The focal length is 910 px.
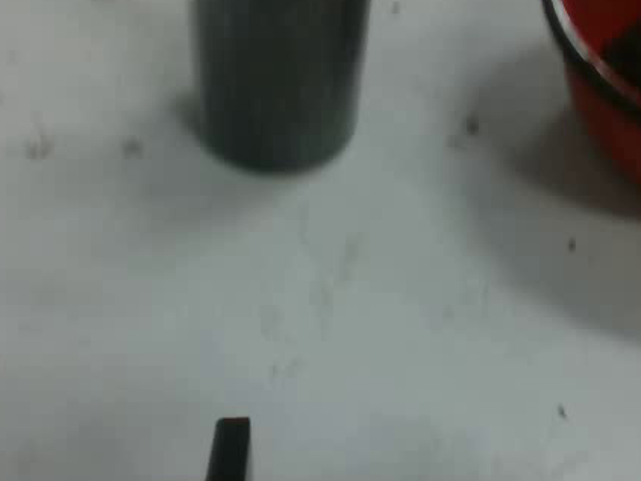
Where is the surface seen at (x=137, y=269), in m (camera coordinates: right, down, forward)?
(-0.062, 0.010, 0.310)

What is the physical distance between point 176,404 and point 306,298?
5.7 centimetres

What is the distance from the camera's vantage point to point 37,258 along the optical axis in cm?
31.1

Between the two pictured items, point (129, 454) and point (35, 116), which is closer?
point (129, 454)

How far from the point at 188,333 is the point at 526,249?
0.12 meters

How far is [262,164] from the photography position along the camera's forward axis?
1.098 ft

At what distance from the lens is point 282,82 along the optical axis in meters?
0.31

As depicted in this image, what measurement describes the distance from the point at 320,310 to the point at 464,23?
0.16 metres

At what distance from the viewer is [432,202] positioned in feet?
1.10

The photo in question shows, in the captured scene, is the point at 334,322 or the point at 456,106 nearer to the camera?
the point at 334,322

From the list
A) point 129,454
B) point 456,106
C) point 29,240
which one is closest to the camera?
point 129,454

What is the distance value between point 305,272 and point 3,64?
15.8 centimetres

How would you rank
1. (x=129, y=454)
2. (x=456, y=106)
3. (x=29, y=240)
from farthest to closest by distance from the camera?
(x=456, y=106) → (x=29, y=240) → (x=129, y=454)

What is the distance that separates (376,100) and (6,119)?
144 mm

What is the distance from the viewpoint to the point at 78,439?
0.27 metres

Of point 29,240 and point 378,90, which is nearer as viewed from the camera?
point 29,240

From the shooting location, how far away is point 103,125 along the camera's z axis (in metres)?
0.35

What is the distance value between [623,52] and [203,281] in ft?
0.61

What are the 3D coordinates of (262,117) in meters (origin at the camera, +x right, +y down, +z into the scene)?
(-0.020, -0.042, 0.318)

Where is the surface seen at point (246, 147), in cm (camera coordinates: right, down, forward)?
(-2.7, -3.3, 33.0)

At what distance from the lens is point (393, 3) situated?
0.41 meters

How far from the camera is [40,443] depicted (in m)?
0.27

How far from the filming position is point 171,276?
12.16 inches
